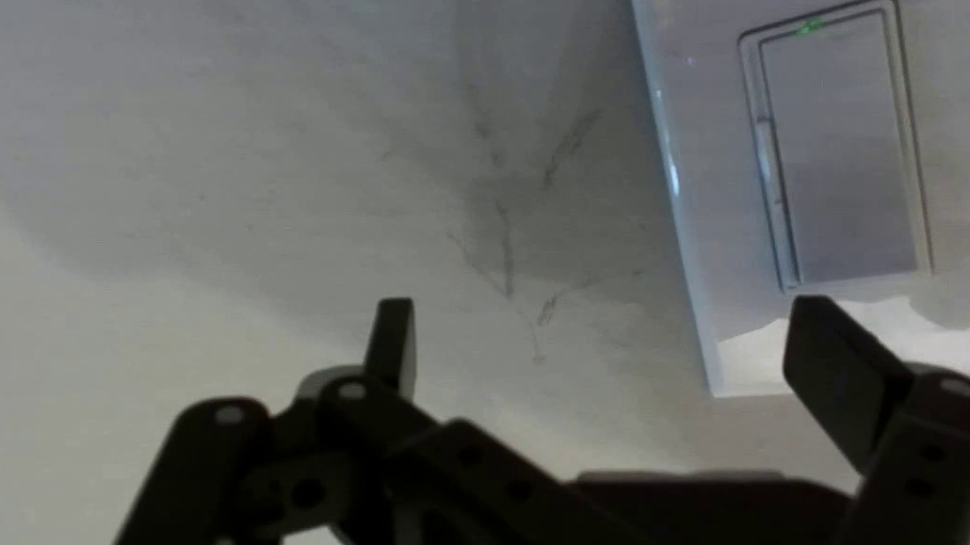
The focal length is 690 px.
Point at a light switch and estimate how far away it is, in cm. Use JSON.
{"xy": [825, 71], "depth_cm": 16.2}
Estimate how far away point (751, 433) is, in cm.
19.7
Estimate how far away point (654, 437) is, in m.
0.208
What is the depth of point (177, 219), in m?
0.257
